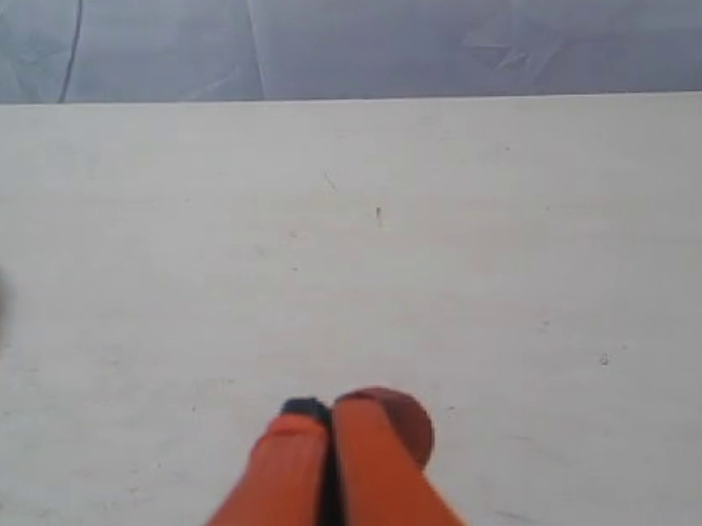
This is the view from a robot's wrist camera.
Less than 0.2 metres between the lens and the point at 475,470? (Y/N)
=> N.
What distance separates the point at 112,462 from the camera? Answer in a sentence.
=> Along the camera's viewing axis, the point at 112,462 is 37.6 centimetres out.
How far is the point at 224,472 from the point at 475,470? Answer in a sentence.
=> The point at 475,470 lies at a distance from the point at 224,472 of about 11.0 centimetres.
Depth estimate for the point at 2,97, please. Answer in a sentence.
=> The distance between the lens and the point at 2,97 is 88.6 centimetres.
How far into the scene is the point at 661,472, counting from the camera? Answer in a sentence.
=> Seen from the camera, the point at 661,472 lies at a depth of 34.8 centimetres.
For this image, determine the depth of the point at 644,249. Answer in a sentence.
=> The distance from the camera to the point at 644,249 is 48.0 centimetres.
